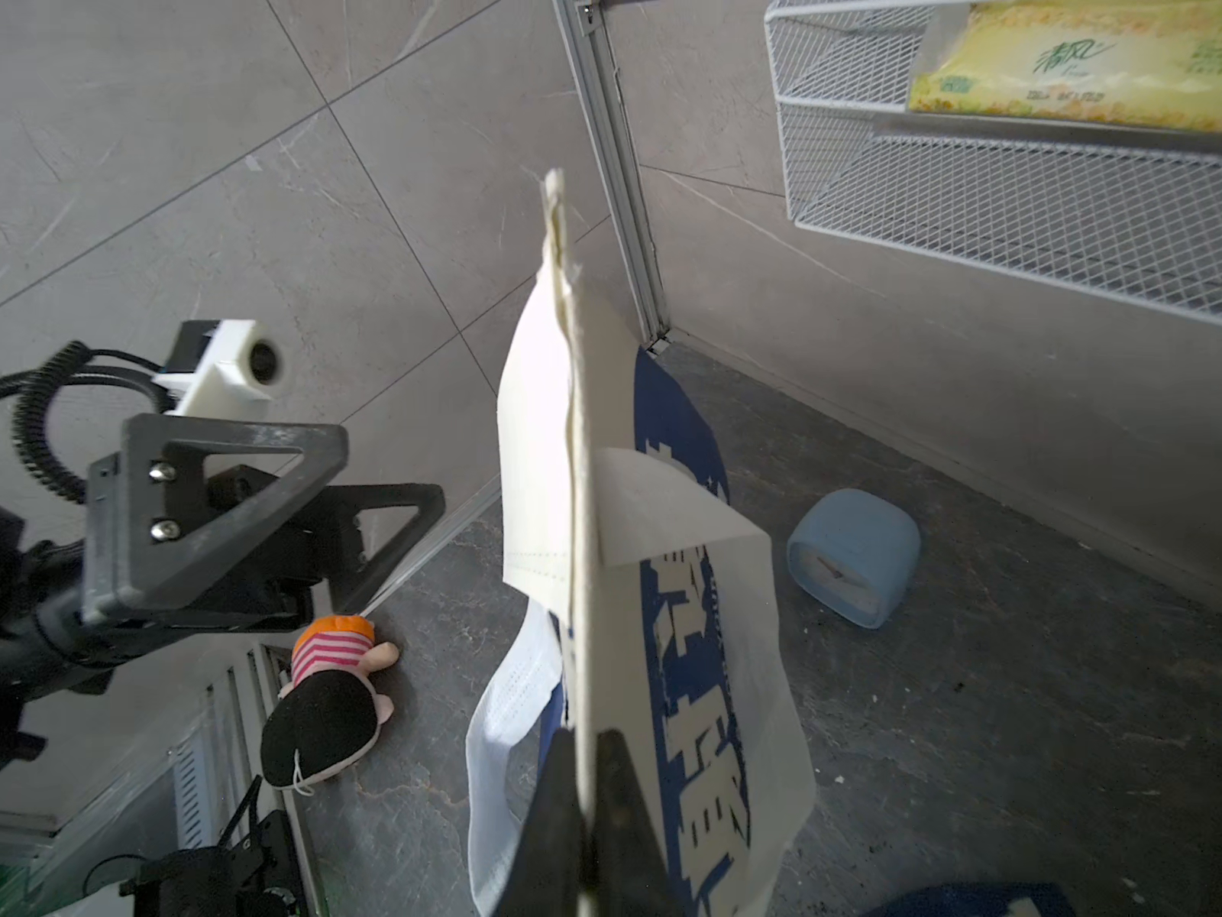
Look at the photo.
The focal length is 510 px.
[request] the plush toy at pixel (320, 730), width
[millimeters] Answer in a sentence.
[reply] From the image, the width of the plush toy at pixel (320, 730) is estimated at 104 mm.
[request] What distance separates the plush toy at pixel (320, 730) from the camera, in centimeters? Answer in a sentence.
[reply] The camera is separated from the plush toy at pixel (320, 730) by 49.0 cm.
